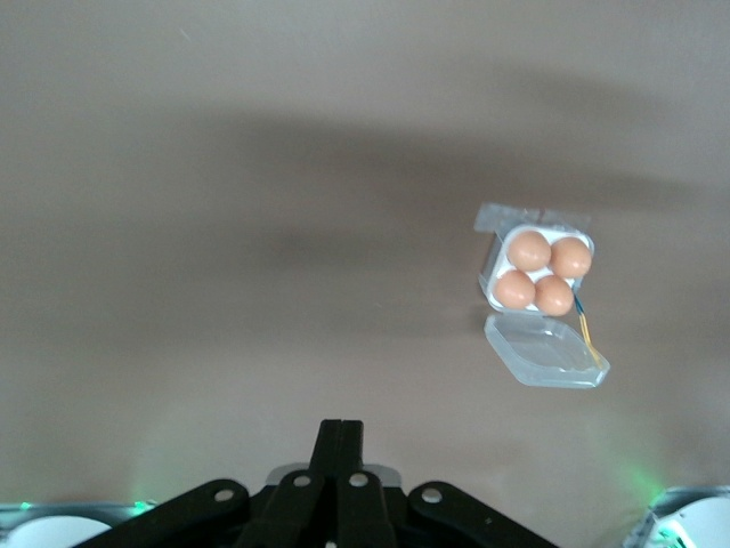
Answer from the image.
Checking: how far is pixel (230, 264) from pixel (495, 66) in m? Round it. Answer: 0.31
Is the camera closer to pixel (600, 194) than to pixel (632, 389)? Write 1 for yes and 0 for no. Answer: 1
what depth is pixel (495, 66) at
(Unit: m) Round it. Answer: 0.39
